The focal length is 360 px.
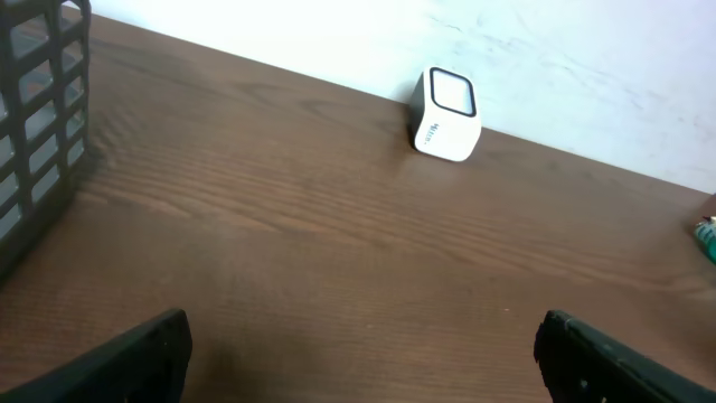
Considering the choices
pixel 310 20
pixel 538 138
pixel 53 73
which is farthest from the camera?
pixel 538 138

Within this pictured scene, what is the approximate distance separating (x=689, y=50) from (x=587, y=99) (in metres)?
0.168

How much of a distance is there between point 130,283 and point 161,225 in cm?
5.6

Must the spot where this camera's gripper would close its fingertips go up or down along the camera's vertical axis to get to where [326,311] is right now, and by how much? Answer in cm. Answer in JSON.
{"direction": "down", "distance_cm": 5.0}

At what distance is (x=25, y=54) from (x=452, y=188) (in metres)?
0.416

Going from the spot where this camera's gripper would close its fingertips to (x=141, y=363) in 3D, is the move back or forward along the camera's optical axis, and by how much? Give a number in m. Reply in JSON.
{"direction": "back", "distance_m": 0.018}

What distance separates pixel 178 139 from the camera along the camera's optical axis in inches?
14.38

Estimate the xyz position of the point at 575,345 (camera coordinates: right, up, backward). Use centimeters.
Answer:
(4.6, -3.0, -7.7)

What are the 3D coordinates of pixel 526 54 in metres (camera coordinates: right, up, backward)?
(0.272, 0.243, -0.591)

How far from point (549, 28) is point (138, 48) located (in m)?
0.602

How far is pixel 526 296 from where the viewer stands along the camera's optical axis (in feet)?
1.211

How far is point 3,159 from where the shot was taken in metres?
0.174

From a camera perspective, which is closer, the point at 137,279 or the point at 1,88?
the point at 1,88

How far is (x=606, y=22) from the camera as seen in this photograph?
0.570 m

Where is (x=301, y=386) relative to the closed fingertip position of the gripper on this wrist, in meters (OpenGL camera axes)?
(-0.037, -0.084, -0.137)

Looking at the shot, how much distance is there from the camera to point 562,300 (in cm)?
38.4

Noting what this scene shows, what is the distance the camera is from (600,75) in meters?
0.625

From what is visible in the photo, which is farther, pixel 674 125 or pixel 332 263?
pixel 674 125

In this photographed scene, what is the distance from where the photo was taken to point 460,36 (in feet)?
1.850

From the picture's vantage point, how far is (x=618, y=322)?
1.271 feet

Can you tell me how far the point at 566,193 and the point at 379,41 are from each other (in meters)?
0.383

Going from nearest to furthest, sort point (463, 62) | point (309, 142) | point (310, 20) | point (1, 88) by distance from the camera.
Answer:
point (1, 88), point (309, 142), point (310, 20), point (463, 62)

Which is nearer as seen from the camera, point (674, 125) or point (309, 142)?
point (309, 142)

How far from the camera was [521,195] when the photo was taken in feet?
1.729

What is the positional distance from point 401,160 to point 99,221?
0.336 meters

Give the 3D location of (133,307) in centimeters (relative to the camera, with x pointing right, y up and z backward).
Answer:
(-14.6, -6.7, -23.2)

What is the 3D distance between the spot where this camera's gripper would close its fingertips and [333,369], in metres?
0.172
